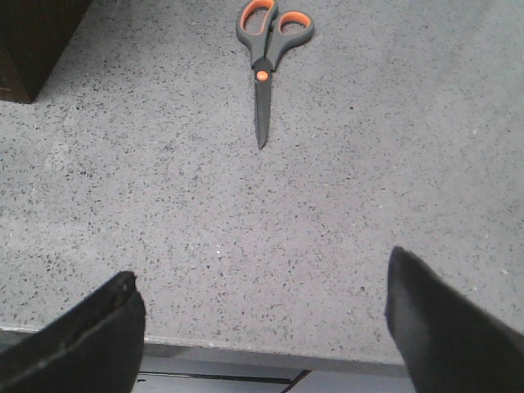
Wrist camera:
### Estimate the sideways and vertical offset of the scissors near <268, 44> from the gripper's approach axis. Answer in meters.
right by 0.003 meters / up by 0.062 meters

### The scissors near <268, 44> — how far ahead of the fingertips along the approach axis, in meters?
approximately 0.325 meters

